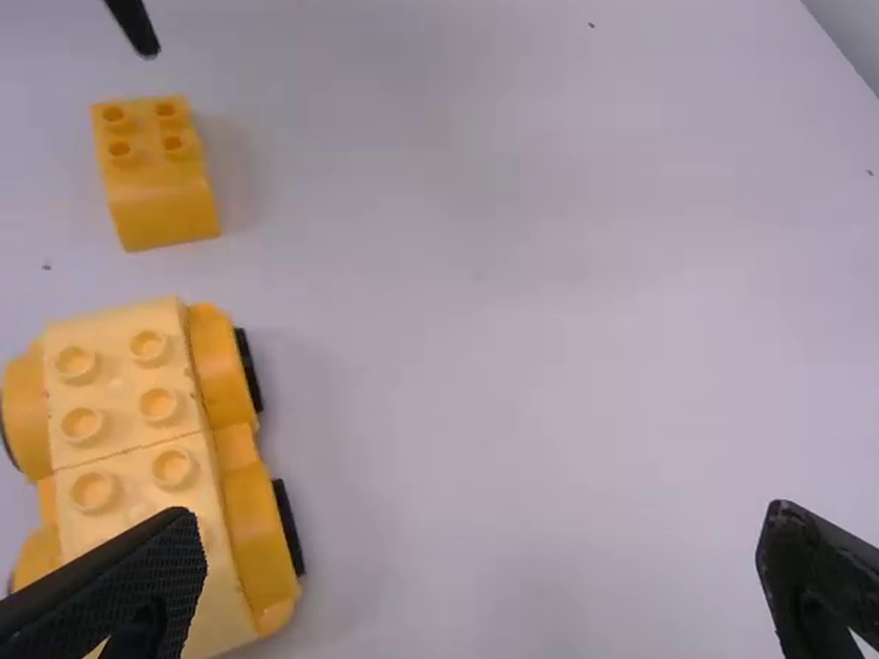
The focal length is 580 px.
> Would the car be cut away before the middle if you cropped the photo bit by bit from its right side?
No.
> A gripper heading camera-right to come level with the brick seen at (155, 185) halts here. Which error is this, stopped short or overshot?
Overshot.
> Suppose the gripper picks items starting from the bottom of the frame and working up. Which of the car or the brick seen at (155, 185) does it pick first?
The car.
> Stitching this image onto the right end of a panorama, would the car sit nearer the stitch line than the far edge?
Yes.
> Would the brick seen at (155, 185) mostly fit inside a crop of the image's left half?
Yes.
